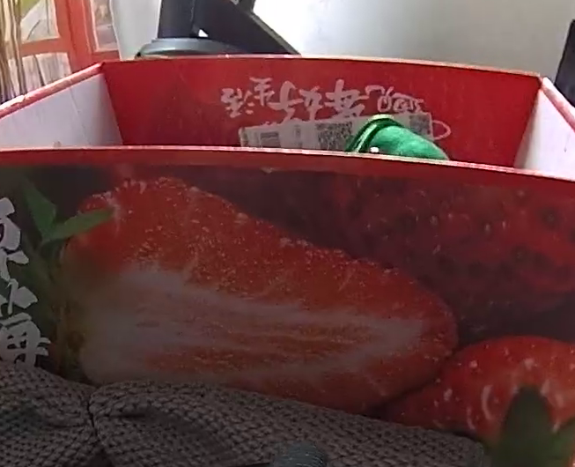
Which one's nearer, the point at (279, 122) or the point at (194, 464)?
The point at (194, 464) is nearer the lens.
What depth would a depth sensor at the camera report for the point at (131, 81)? (in centimeters) A rough figure will do.
It's about 46 cm away.
The point at (346, 357) closer than 60 cm to the lens?
yes
How much farther than the point at (437, 252) is the point at (93, 38) from the camera? (in centimeters) A rough figure will do.
Roughly 65 cm.
What's the depth of the point at (461, 143) in this frame? (in centimeters) A rough figure will do.
It's 42 cm away.
